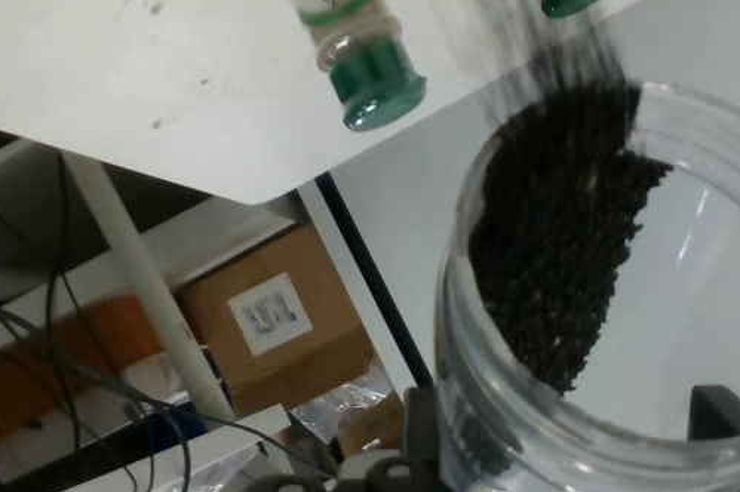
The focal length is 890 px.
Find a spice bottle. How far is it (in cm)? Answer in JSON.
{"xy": [349, 21], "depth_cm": 35.3}
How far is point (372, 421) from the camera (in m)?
1.83
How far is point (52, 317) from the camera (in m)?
1.20
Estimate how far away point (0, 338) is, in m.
1.20
